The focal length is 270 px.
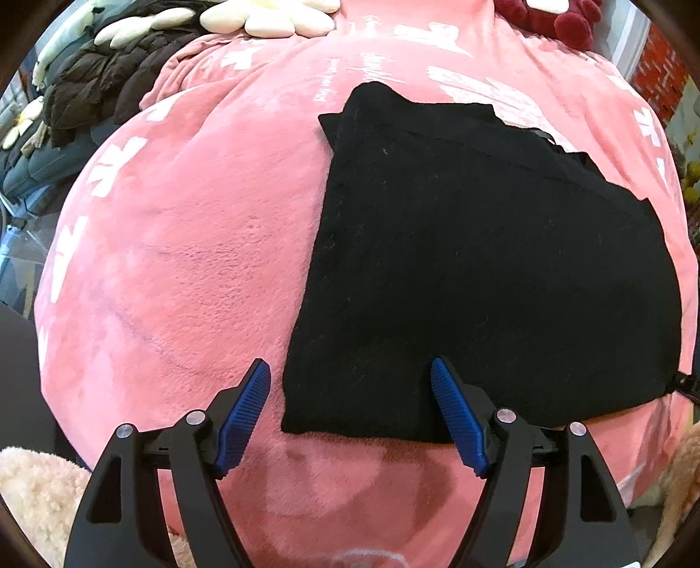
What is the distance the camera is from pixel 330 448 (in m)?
0.109

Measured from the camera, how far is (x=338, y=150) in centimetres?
15.0

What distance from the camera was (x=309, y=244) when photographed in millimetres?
146

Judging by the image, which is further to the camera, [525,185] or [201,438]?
[525,185]

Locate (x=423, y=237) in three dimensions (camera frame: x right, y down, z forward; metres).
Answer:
(0.037, -0.029, 0.133)

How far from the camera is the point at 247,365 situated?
0.122m

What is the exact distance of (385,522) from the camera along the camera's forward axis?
95 mm

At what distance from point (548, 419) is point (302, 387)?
0.130 m

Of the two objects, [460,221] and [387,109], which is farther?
[387,109]

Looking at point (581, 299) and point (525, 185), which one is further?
point (525, 185)

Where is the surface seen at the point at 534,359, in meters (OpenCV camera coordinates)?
(0.096, 0.035, 0.114)

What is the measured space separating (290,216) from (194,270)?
0.068 m

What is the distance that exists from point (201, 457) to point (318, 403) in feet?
0.192

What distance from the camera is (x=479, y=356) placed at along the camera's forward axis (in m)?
0.116

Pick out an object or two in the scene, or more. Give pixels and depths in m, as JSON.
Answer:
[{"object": "pink blanket", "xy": [175, 262], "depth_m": 0.146}]

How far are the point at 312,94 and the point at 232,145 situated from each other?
108 mm

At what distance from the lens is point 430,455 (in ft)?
0.350

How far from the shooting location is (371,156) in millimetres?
149
